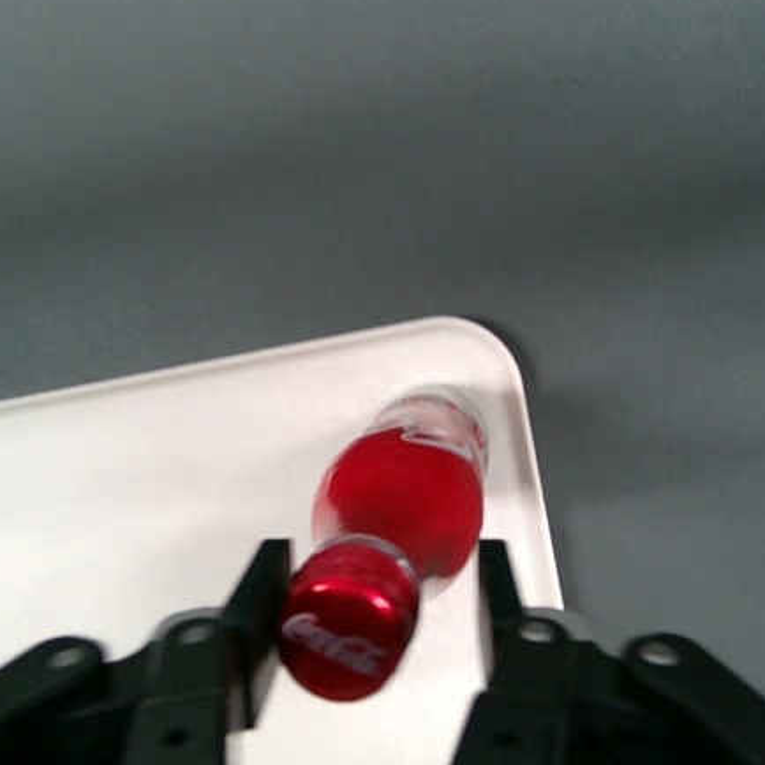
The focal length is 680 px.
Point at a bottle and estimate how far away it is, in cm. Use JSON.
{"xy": [399, 499], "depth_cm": 16.2}
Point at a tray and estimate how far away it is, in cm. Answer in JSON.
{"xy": [94, 510], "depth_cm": 33.1}
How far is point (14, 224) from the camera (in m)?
0.33
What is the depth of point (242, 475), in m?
0.32
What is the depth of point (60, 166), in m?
0.32
